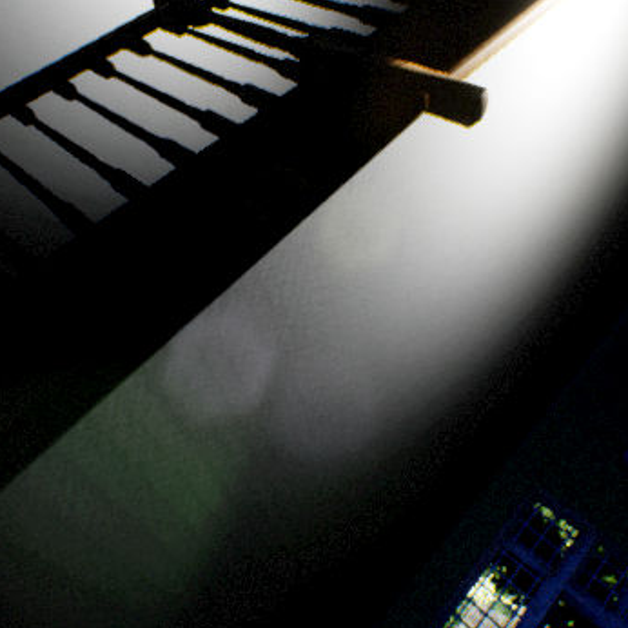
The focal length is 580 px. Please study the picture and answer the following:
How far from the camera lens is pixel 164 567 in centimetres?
209

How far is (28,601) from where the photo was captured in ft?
5.38

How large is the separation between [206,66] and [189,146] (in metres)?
0.76

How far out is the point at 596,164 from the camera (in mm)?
3389

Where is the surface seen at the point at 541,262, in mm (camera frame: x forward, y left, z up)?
(3565, -1385, 318)

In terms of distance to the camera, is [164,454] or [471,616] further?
[471,616]

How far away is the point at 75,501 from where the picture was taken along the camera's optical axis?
1570mm

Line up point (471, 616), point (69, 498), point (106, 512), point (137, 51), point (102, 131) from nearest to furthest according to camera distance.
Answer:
1. point (69, 498)
2. point (106, 512)
3. point (137, 51)
4. point (102, 131)
5. point (471, 616)

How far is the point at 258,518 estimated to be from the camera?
246cm

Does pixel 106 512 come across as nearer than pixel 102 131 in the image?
Yes

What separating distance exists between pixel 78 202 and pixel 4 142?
2.72ft

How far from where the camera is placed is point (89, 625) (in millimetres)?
1929

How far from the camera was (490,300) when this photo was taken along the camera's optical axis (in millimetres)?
3229

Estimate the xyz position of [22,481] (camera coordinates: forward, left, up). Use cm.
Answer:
(140, 70, -40)

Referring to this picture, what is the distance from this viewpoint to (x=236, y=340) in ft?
5.68

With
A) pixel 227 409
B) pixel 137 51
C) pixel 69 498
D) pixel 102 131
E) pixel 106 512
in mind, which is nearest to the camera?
pixel 69 498

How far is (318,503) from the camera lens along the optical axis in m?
2.87

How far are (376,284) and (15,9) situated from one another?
11.5 feet

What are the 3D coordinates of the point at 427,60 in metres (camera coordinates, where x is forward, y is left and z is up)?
(1.89, -0.37, 0.83)

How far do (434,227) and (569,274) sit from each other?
2321 mm

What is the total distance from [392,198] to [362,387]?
93 cm

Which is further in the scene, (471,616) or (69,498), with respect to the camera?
(471,616)

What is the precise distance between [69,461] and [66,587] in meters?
0.51
